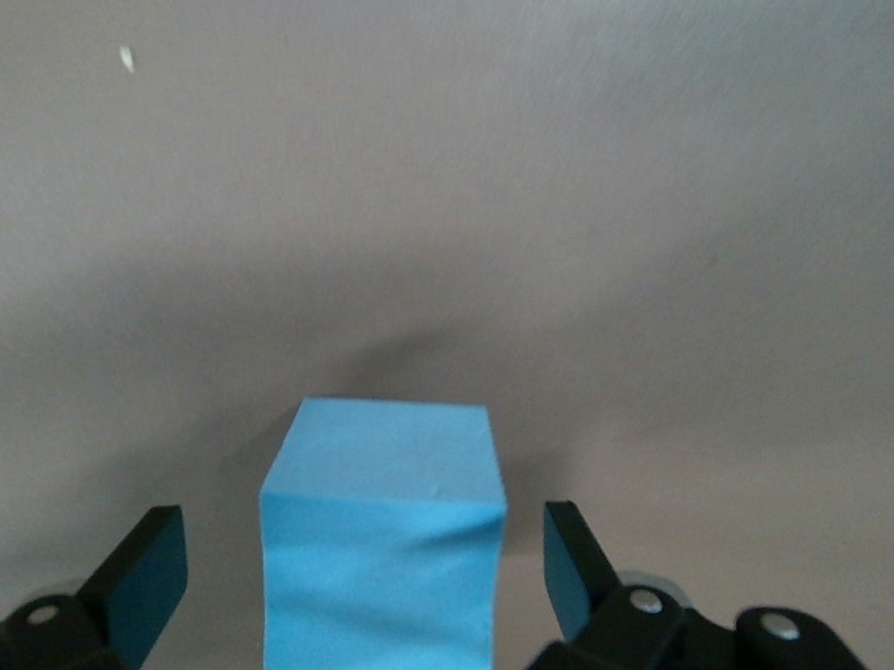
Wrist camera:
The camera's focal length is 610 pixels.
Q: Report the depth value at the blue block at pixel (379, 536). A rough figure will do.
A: 14 centimetres.
